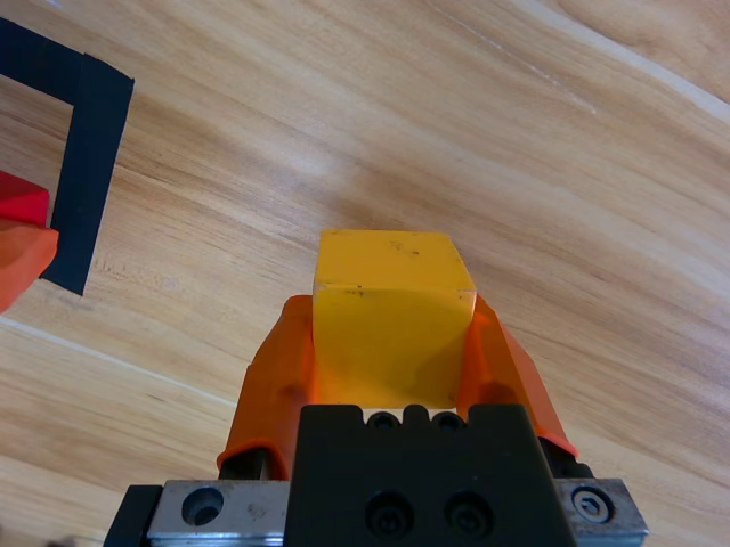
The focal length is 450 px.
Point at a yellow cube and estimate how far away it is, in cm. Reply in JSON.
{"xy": [394, 291], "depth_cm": 11.4}
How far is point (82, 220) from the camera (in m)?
0.19
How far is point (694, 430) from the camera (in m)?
0.23
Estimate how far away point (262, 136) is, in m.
0.18
